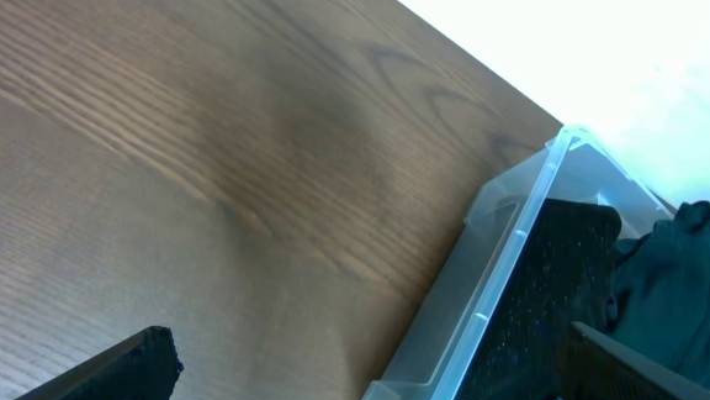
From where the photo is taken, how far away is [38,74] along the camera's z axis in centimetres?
33.4

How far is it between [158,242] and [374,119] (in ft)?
0.85

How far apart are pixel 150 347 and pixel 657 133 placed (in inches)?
26.43

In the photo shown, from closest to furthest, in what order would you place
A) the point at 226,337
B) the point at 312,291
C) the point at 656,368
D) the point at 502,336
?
the point at 656,368, the point at 502,336, the point at 226,337, the point at 312,291

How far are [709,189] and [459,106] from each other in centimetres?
43.1

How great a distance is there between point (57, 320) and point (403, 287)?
0.986 feet

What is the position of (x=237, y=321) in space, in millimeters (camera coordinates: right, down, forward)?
(-102, 106, 347)

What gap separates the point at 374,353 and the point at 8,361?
0.29 metres

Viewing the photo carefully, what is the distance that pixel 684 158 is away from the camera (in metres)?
0.57

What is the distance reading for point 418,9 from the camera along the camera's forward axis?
526 mm

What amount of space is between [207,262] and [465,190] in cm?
30.3

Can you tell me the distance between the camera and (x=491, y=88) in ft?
1.81

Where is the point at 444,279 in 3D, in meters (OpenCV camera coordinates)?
(0.093, 0.083, 0.415)

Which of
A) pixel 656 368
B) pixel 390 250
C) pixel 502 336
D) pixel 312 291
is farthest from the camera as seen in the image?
pixel 390 250

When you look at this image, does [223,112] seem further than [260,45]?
No

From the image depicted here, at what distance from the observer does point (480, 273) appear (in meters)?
0.34

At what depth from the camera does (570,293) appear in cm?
33.2

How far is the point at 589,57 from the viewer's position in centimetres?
49.4

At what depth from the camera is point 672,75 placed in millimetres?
475

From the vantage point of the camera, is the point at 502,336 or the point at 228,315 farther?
the point at 228,315

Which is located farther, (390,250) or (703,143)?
(703,143)

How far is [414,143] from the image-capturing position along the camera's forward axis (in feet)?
1.55

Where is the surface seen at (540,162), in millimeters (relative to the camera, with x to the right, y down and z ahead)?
(174, -35, 374)
